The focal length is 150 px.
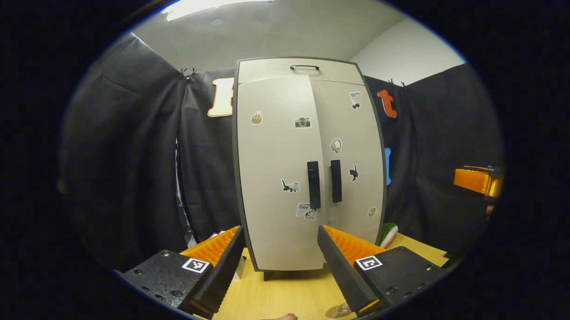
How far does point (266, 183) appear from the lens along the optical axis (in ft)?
1.31

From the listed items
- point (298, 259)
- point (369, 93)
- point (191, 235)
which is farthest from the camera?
point (191, 235)

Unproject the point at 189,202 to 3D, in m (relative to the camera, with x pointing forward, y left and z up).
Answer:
(0.676, 0.529, -0.264)

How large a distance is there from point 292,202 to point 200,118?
2.384 ft

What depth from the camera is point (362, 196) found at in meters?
0.41

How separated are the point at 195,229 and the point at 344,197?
81.7 centimetres

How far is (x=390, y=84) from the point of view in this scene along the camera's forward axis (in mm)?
785

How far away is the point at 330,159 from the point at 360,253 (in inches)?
13.85

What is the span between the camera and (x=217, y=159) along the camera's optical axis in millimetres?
737

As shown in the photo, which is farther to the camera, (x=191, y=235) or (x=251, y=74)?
(x=191, y=235)

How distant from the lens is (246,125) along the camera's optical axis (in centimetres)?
41.0

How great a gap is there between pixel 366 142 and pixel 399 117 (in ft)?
2.26

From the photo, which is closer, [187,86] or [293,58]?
[293,58]

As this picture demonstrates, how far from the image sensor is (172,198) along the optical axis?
23.29 inches

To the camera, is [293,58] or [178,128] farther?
[178,128]

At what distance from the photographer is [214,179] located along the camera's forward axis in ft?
2.39

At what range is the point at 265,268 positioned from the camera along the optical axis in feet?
1.29

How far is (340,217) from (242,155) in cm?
36.0

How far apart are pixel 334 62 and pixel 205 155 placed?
0.80 meters

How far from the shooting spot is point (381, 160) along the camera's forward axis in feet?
1.37

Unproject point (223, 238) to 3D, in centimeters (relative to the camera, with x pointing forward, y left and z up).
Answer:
(11.1, 5.5, -8.1)

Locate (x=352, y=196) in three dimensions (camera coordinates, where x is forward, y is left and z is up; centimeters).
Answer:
(40.9, -20.6, -12.4)

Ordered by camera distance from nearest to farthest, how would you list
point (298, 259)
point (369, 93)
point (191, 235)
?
point (298, 259) < point (369, 93) < point (191, 235)
